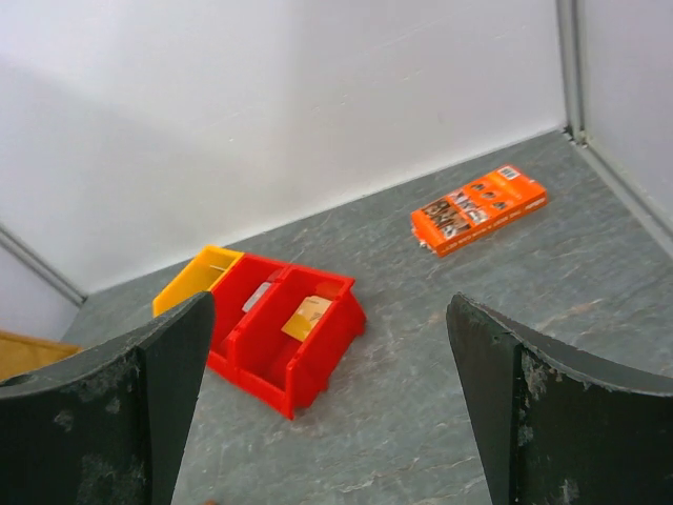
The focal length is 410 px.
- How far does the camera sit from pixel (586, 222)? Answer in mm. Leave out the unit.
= 535
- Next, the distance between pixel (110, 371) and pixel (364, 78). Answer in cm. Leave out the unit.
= 70.3
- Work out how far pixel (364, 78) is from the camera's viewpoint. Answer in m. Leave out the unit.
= 0.699
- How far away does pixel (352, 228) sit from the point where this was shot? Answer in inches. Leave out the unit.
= 29.4
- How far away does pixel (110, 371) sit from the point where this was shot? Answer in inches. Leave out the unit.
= 3.2
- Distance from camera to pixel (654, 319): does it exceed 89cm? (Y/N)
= N
